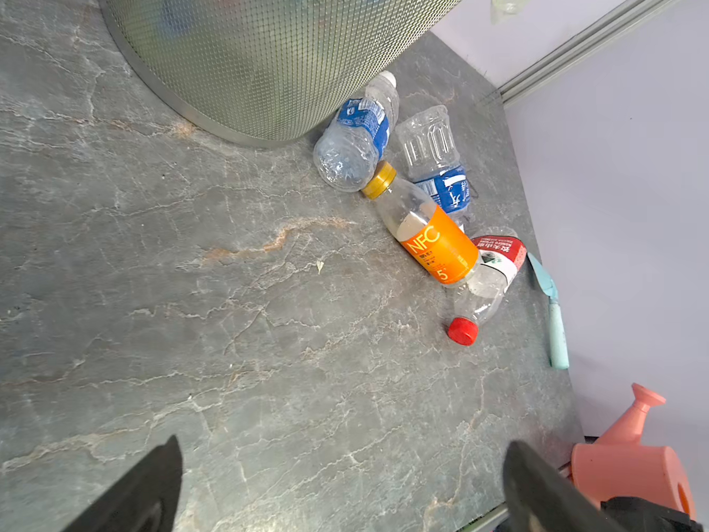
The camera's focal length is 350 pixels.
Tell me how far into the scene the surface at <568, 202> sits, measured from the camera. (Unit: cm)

About 78.1 cm.

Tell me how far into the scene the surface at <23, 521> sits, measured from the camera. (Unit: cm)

About 16.9 cm.

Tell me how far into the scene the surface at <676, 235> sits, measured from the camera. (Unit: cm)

About 65.1 cm.

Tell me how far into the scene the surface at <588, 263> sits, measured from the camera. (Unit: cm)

About 74.1 cm.

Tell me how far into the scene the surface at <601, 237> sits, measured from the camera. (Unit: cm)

About 73.1 cm.

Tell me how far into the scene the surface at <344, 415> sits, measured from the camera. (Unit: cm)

About 31.6 cm.

